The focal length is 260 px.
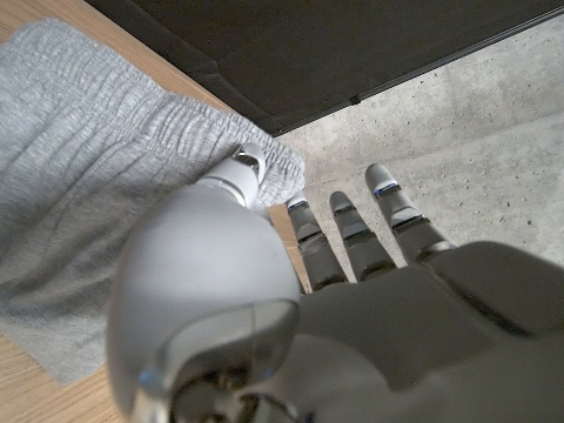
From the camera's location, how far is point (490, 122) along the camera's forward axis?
2.533ft

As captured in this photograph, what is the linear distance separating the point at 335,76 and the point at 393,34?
0.437 feet

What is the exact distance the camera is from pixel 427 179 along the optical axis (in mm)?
810

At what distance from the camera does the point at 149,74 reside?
1.382 feet

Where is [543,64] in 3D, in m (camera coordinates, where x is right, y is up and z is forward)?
(0.656, 0.341, 0.746)

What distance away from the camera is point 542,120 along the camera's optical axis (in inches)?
28.99

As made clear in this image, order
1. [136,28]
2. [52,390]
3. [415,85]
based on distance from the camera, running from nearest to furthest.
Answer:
[52,390]
[136,28]
[415,85]

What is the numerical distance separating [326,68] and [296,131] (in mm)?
344

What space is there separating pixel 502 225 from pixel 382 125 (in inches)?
15.86

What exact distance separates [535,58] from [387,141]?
0.38 metres

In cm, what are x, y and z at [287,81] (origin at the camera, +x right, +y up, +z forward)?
(0.8, 27.2, 61.3)

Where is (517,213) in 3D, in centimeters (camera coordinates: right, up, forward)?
(60.2, -0.6, 73.6)

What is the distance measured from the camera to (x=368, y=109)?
87.4 cm

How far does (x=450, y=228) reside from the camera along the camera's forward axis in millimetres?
783

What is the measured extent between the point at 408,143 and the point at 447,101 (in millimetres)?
140

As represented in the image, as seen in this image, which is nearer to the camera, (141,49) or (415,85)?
(141,49)

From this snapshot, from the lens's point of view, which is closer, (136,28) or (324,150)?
(136,28)

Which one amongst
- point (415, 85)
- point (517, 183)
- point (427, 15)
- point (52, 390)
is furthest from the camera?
point (415, 85)

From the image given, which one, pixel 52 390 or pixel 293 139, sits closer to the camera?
pixel 52 390

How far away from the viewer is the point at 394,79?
734mm

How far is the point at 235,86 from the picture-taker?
58.4 centimetres

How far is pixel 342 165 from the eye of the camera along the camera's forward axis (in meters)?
0.89

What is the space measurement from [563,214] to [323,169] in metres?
0.59
